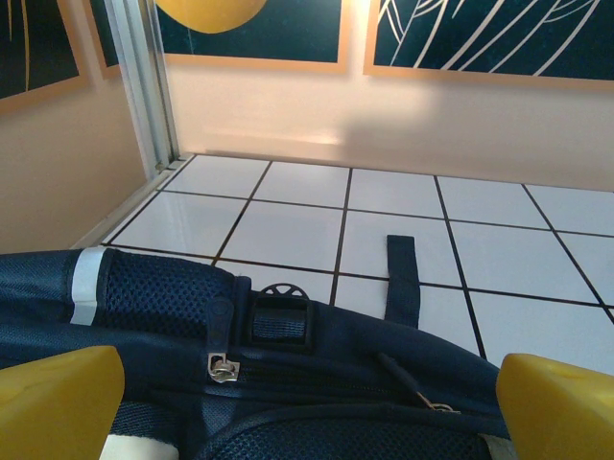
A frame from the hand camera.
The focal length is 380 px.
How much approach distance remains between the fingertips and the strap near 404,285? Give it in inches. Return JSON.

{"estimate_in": 6.9}

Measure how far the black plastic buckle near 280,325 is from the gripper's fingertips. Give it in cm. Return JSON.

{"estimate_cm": 9.1}

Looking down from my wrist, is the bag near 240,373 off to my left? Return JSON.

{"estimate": true}

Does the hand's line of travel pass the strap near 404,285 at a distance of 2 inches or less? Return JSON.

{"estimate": false}

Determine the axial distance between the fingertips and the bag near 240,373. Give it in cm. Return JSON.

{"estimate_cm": 5.3}

